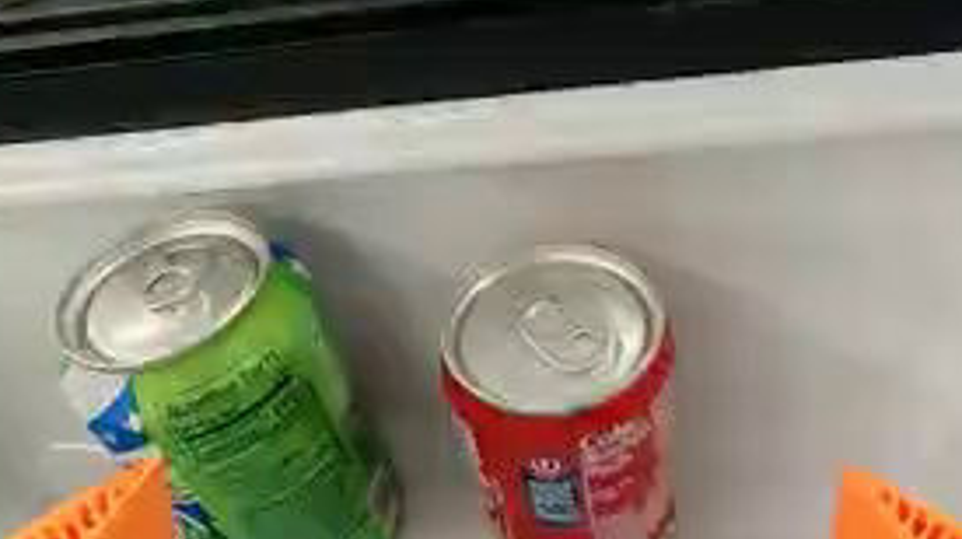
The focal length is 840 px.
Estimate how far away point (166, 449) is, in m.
0.20
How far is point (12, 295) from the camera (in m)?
0.26
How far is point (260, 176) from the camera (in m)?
0.21
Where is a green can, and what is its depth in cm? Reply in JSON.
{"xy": [274, 446], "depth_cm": 21.0}
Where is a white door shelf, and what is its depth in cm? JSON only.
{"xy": [900, 246], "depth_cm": 21.9}
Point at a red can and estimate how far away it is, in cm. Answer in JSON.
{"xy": [568, 432], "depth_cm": 18.7}
